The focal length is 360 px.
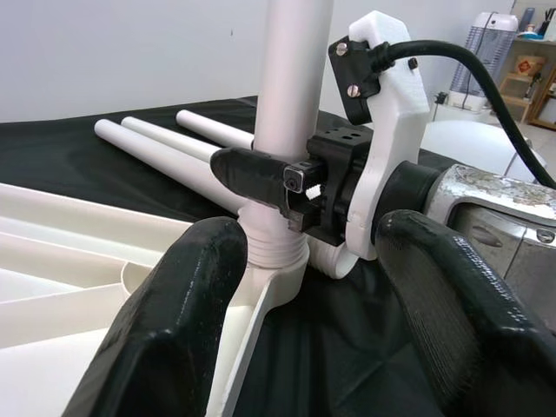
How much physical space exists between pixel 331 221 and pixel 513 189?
8.5 centimetres

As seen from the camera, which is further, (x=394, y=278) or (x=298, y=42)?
(x=298, y=42)

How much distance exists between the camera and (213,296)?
7.0 centimetres

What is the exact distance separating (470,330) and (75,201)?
11.19 inches

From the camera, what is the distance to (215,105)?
79.3cm

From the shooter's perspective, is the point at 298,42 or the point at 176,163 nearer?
the point at 298,42

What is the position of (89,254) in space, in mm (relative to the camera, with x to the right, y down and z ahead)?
(-125, 31, 232)

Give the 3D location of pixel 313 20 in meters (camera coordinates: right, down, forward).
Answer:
(0.016, -0.094, 0.180)

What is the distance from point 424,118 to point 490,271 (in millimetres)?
130

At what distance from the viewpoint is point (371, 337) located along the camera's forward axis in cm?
26.3

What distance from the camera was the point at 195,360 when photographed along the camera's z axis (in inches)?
2.45

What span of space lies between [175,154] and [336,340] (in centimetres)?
24.7

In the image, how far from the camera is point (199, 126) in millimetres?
554

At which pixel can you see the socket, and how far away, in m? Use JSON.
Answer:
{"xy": [284, 286], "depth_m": 0.258}

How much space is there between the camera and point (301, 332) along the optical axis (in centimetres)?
25.3

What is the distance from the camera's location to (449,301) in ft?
0.220

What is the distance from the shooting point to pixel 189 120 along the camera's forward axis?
0.568 m

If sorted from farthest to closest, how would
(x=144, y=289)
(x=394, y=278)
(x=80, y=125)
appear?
(x=80, y=125) → (x=394, y=278) → (x=144, y=289)
